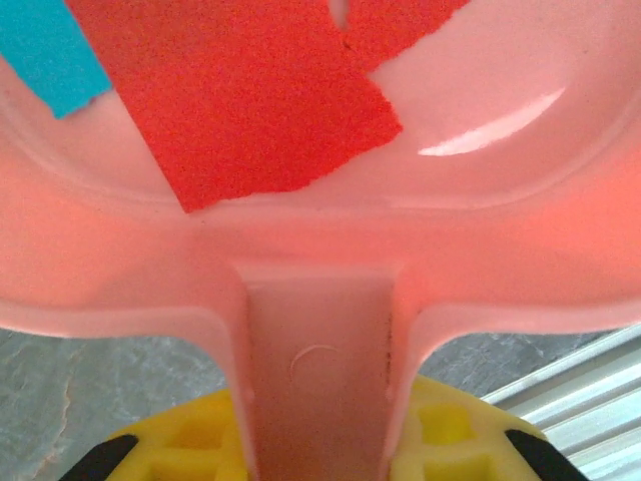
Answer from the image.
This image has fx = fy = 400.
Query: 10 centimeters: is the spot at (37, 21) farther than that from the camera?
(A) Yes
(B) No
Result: B
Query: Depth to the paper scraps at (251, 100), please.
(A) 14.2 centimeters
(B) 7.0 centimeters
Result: B
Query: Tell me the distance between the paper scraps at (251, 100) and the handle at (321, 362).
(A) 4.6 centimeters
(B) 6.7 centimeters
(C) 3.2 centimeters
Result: A
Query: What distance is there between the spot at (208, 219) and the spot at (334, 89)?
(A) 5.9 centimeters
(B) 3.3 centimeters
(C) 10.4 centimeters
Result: B
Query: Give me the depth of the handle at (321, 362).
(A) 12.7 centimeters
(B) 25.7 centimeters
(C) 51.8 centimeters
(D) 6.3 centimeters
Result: D
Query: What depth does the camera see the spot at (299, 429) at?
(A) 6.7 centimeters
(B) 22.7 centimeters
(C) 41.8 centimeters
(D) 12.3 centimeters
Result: A
